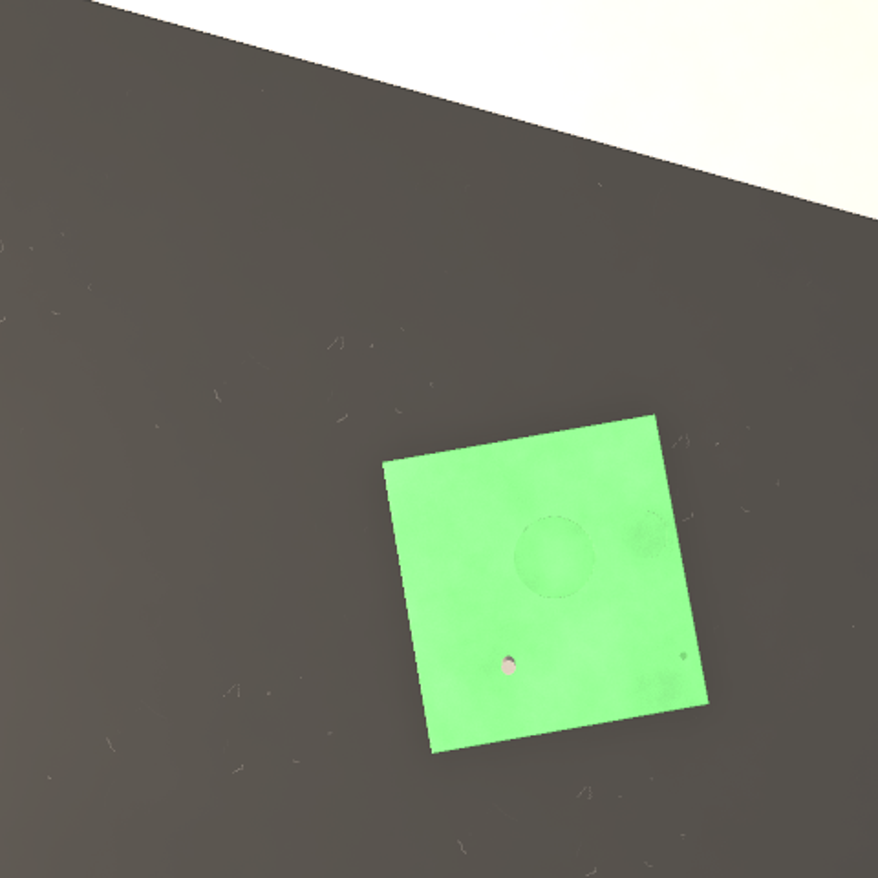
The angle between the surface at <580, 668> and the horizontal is 0 deg.
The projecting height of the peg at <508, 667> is 43 mm.
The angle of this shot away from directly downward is 6 deg.
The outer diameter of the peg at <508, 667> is 7 mm.
